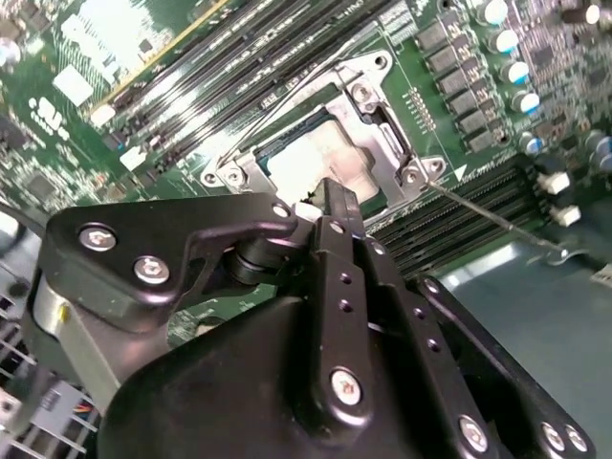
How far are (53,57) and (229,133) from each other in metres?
0.079

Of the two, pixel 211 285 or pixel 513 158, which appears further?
pixel 513 158

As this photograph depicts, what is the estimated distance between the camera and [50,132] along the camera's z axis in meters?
0.175

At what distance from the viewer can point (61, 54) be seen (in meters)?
0.158

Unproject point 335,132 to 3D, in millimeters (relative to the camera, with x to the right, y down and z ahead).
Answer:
(13, -41, 167)

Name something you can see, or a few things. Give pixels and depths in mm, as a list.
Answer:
- cpu [316,152]: 171 mm

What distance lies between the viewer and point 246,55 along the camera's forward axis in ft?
0.512

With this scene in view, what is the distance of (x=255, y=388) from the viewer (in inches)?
2.58

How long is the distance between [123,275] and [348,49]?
13.1 cm

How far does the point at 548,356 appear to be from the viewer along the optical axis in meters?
0.155

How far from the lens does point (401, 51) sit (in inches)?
6.20

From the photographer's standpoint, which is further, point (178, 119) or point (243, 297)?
point (243, 297)

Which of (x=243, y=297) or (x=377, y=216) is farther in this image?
(x=243, y=297)

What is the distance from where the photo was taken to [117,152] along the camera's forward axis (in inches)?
7.09

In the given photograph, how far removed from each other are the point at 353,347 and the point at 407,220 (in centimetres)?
13.3

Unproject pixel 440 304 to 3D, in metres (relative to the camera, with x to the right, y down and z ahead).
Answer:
(0.041, 0.024, 0.115)

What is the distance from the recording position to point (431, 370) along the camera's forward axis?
0.078 metres

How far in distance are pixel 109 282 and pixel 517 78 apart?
16.7cm
